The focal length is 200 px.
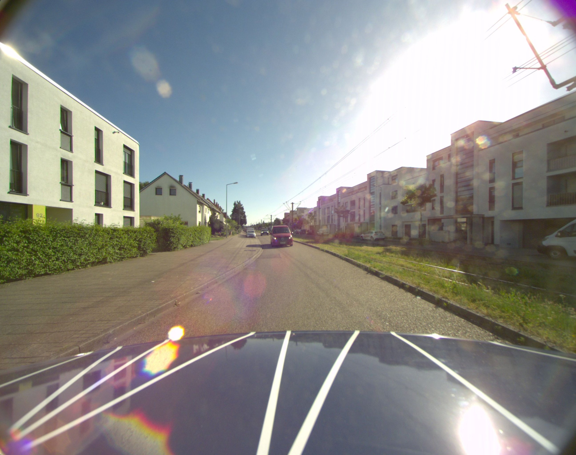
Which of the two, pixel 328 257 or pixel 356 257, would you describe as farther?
pixel 328 257

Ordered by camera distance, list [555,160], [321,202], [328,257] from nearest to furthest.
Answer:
[328,257] → [555,160] → [321,202]

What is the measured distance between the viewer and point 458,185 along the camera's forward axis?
80.0 feet

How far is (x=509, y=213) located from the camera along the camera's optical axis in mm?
19013

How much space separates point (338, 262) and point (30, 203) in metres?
14.9

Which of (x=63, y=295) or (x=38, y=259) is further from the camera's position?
(x=38, y=259)

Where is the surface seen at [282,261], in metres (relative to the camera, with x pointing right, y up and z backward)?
(-0.35, -1.64, -10.51)

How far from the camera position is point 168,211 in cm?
3339

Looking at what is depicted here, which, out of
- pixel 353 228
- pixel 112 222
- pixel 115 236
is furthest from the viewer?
pixel 353 228

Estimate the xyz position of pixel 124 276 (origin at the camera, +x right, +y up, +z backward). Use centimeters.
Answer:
(-534, -152, -656)

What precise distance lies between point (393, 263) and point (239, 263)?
7205 mm

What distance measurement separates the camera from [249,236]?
36.6m

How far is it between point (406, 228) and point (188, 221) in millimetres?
39069

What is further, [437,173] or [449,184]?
[437,173]

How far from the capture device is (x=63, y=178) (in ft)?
37.5

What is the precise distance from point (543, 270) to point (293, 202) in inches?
1460

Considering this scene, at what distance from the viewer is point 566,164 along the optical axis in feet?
51.2

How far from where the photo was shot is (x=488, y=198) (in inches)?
818

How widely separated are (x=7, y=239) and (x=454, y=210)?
33.2 meters

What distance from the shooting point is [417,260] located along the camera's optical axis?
1011 cm

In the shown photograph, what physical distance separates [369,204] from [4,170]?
44.6 m

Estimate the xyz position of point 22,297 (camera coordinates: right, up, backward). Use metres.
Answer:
(-5.99, -1.53, -4.55)

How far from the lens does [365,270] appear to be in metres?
7.32
